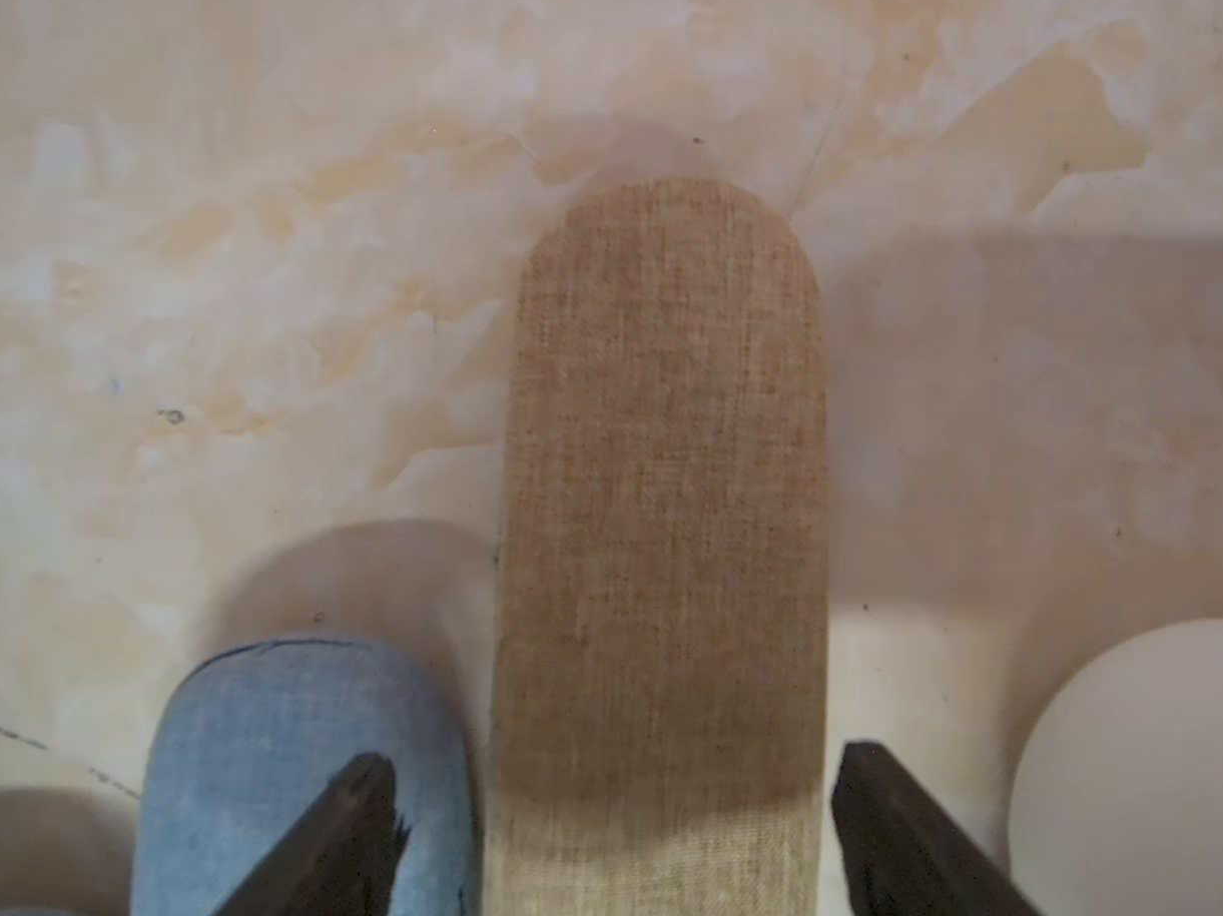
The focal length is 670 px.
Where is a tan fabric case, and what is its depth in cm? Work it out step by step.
Pixel: (667, 460)
Edges: (495, 604), (827, 613)
Apparent size = √((827 - 495)² + (613 - 604)²) = 332 px
Physical size ≈ 5.9 cm
Distance = focal length · physical size / apparent size = 670 · 5.9 / 332 = 11.9 cm
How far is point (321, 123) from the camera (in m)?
0.149
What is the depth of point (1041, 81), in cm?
14.7
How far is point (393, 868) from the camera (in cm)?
10.1
